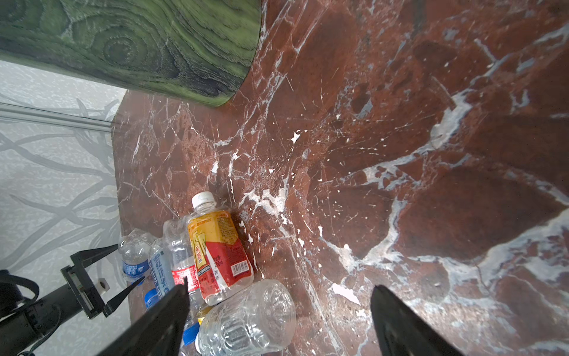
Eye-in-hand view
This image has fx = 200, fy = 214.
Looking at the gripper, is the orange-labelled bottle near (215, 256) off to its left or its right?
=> Left.
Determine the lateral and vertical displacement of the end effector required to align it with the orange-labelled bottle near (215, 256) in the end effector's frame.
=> Left by 72mm and down by 98mm.
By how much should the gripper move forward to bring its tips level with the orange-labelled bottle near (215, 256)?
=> 116mm.
